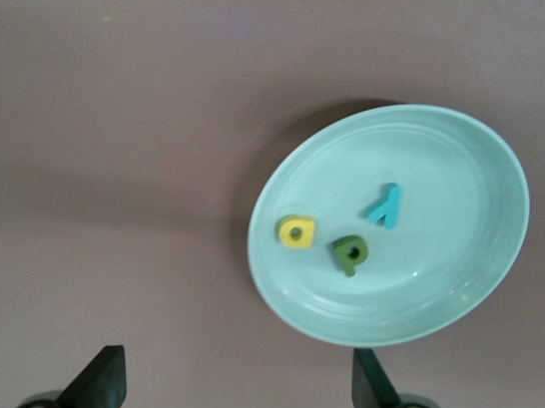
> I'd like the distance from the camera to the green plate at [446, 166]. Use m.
0.269
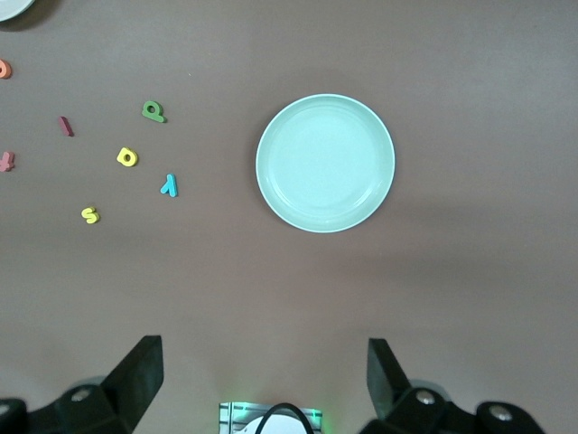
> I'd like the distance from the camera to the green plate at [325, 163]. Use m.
0.520
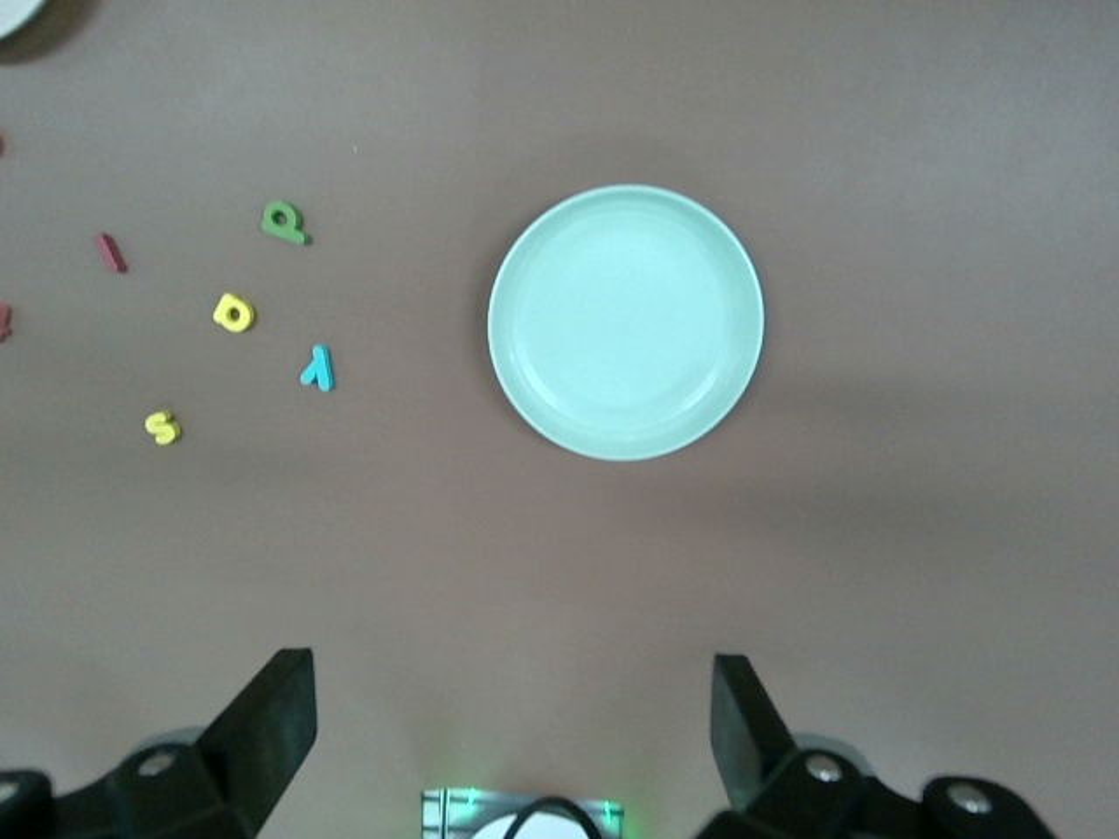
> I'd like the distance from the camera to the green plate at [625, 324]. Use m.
0.508
